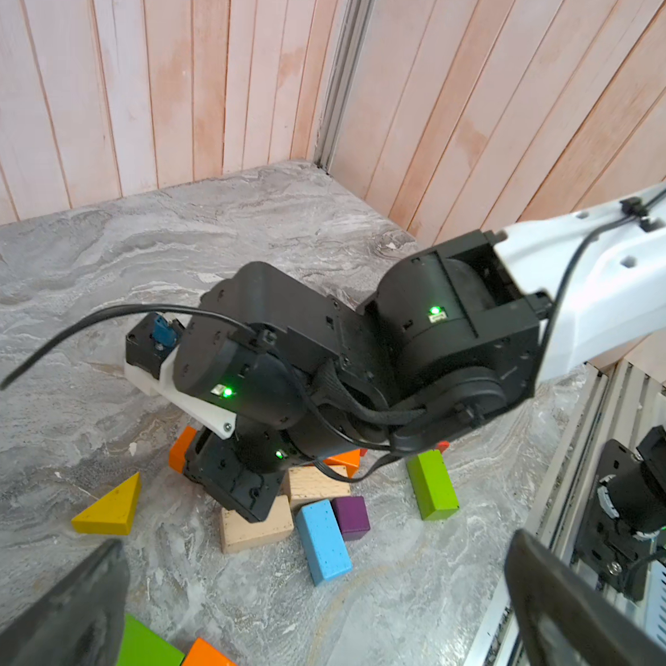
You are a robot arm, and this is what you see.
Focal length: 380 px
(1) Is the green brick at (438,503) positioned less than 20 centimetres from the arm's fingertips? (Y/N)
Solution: N
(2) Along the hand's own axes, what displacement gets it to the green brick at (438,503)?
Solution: right by 12.0 centimetres, down by 22.2 centimetres, forward by 20.2 centimetres
